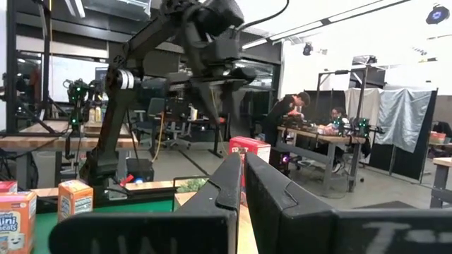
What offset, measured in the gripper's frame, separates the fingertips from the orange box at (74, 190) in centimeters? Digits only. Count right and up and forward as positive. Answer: [-28.8, -20.0, 25.3]
